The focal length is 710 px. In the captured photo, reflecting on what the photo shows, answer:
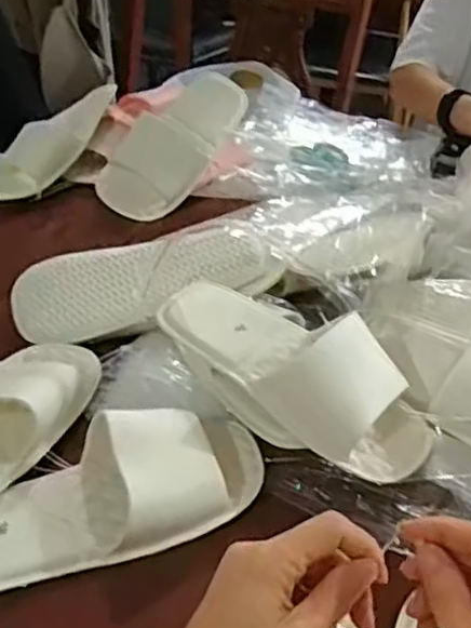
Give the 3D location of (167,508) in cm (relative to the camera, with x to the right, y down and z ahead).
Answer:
(-4.4, 13.0, 47.7)

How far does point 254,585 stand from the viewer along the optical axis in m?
0.338

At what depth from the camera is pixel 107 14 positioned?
1678mm

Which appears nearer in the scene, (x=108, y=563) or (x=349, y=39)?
(x=108, y=563)

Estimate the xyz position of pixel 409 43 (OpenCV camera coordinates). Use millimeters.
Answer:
(269, -415, 1071)

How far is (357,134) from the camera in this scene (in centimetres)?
108.9

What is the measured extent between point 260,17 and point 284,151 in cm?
65.6

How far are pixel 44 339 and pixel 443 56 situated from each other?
2.505 ft

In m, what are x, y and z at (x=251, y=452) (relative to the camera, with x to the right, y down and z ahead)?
(0.012, 0.106, 0.541)

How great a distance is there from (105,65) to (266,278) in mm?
1194

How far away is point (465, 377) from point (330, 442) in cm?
12.4

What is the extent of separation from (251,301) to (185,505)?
0.197 metres

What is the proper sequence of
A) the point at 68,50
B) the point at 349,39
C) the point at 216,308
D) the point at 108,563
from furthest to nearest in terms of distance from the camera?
the point at 68,50
the point at 349,39
the point at 216,308
the point at 108,563

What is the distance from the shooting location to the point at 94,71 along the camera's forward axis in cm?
164.7

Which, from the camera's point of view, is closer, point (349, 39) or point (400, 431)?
point (400, 431)

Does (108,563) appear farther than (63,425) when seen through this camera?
No

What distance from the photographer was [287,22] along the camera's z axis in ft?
4.929

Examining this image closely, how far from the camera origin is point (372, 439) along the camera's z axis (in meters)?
0.528

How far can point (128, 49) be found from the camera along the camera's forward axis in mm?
1639

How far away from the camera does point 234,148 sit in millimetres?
972

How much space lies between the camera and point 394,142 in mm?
1064

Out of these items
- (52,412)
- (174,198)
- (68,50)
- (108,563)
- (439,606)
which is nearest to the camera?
(439,606)

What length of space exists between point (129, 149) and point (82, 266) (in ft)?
0.841
